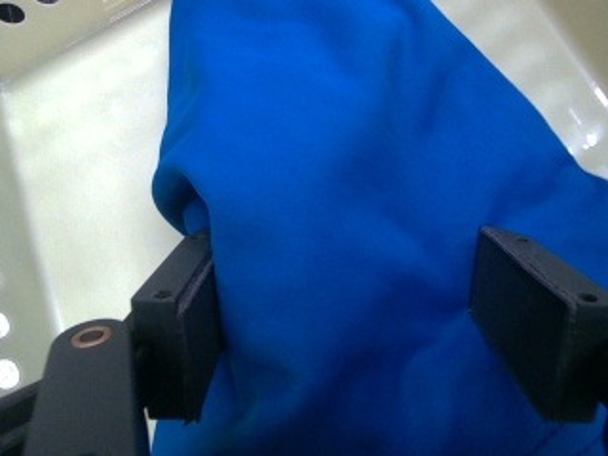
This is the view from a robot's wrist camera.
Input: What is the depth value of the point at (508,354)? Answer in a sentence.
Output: In this image, the depth of the point at (508,354) is roughly 79 mm.
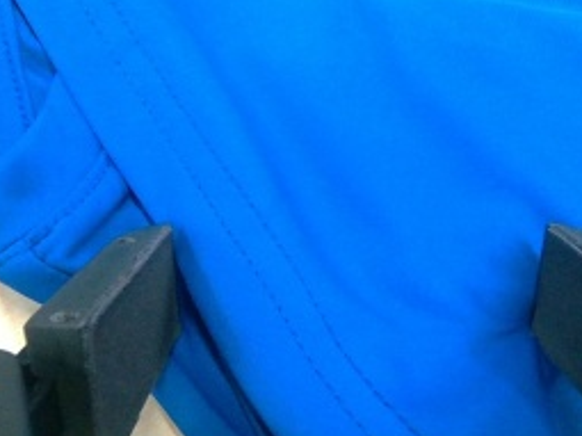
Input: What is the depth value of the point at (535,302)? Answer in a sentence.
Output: In this image, the depth of the point at (535,302) is roughly 98 mm.
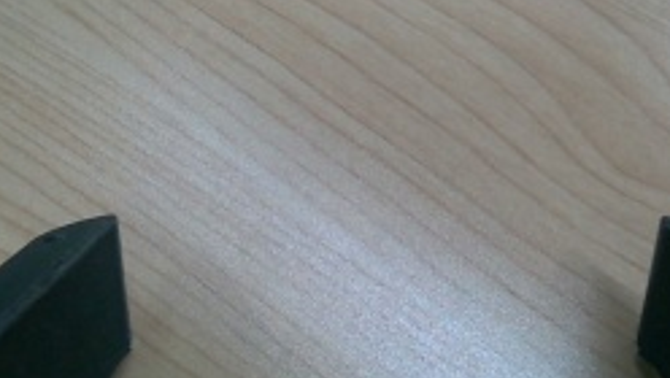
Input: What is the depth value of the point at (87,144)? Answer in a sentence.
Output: In this image, the depth of the point at (87,144) is roughly 118 mm.
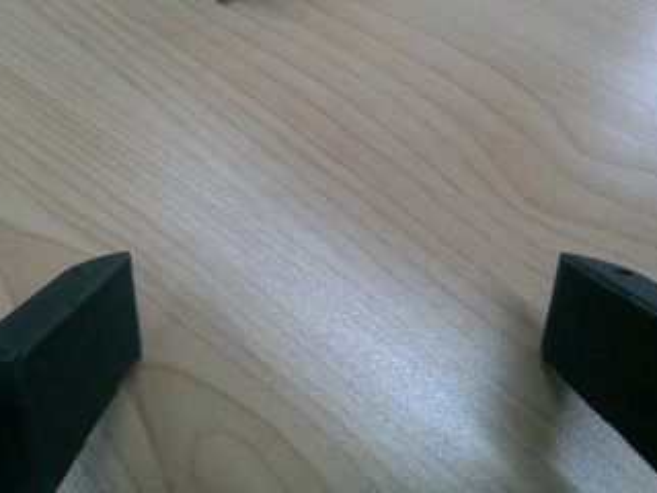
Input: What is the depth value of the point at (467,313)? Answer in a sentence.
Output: In this image, the depth of the point at (467,313) is roughly 105 mm.
